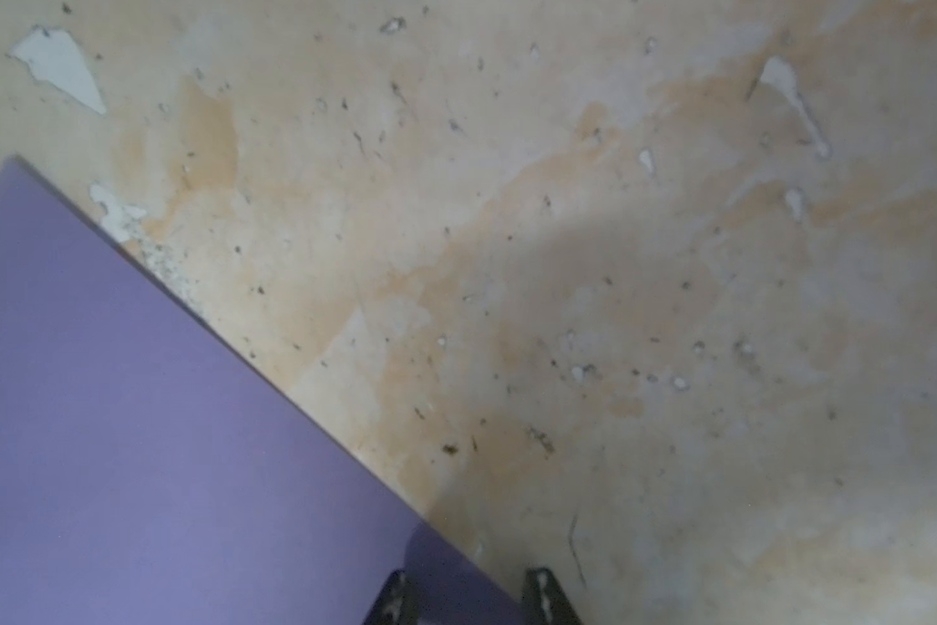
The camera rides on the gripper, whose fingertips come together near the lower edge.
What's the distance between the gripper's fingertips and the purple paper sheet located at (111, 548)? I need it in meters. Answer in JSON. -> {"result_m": 0.082}
